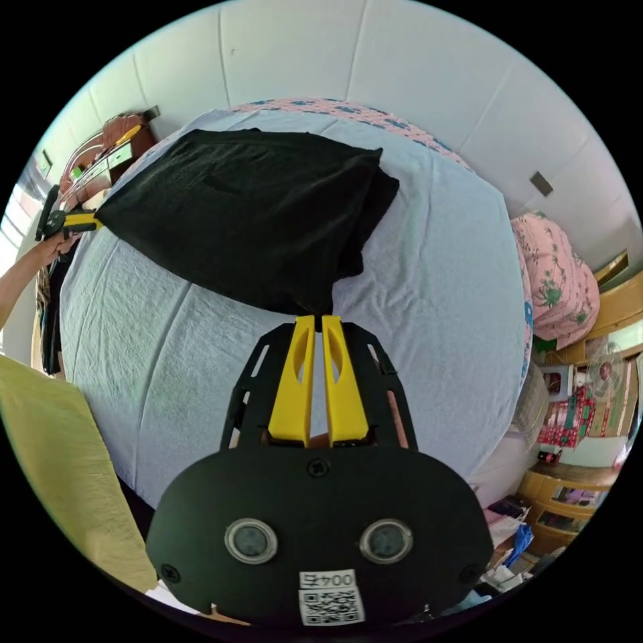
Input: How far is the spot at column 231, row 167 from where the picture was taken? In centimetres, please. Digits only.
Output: 28.9
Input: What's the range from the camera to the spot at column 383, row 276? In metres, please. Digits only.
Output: 0.283
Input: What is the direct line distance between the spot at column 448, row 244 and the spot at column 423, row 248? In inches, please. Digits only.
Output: 2.9
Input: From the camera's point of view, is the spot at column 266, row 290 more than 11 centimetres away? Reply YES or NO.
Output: YES
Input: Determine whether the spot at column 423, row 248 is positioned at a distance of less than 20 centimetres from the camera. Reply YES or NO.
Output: NO
